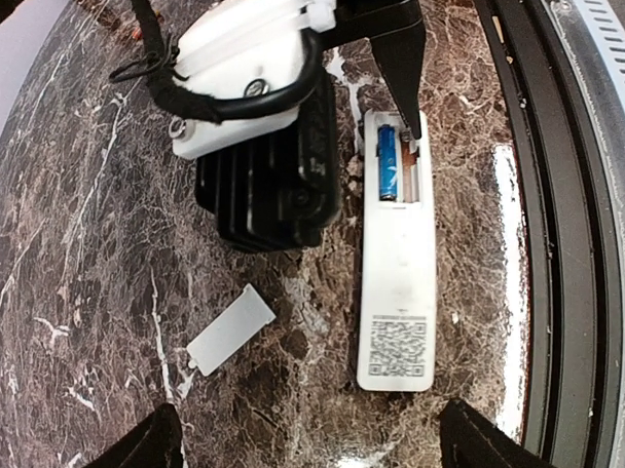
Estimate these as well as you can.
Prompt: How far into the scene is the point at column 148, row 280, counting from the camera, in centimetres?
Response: It's 23.4 centimetres away.

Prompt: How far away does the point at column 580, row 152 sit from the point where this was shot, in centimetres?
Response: 16.7 centimetres from the camera.

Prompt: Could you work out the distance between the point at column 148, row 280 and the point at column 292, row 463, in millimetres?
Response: The distance is about 158 millimetres.

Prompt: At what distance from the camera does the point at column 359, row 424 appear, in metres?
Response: 0.169 metres, roughly.

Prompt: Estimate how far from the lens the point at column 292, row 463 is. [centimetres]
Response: I'd say 17.3 centimetres.

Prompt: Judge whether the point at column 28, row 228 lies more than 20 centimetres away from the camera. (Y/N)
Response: Y.

